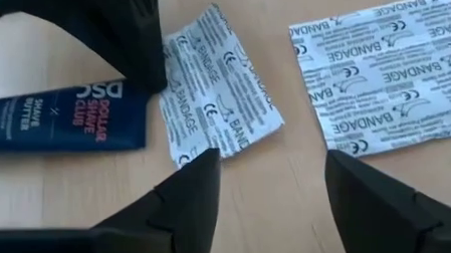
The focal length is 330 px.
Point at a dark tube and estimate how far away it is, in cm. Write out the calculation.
Pixel: (84, 118)
Edge pixels: (37, 94), (40, 152)
Size in pixels = sqrt((40 - 37)^2 + (152 - 94)^2) = 58 px
True size: about 3.1 cm
Distance = focal length * true size / size in pixels = 330 * 3.1 / 58 = 17.6 cm
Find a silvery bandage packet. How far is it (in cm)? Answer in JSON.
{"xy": [409, 84], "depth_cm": 15.7}
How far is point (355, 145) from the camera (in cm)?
14.6
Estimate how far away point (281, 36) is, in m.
0.186
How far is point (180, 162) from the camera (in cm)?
15.9
